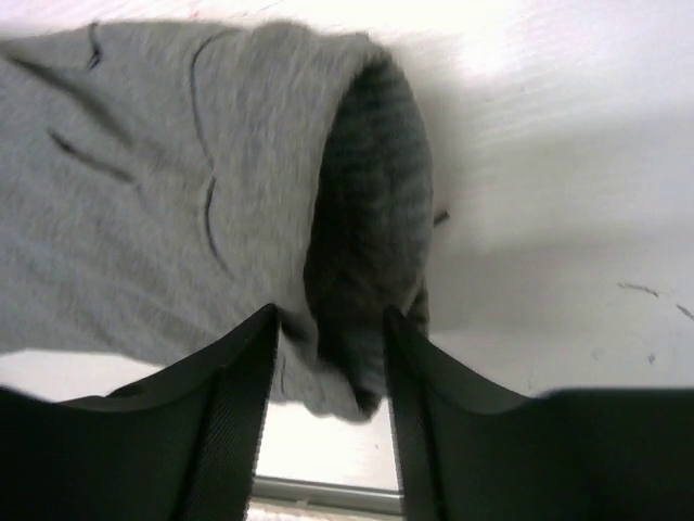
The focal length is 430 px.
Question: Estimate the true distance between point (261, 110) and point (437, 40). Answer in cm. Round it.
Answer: 8 centimeters

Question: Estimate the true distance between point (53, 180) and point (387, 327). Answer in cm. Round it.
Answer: 20 centimeters

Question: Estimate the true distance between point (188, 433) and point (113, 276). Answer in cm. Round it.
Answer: 20 centimeters

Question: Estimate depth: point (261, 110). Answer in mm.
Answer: 123 millimeters

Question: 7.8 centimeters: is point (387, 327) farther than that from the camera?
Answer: yes

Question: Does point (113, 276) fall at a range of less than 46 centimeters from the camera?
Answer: yes

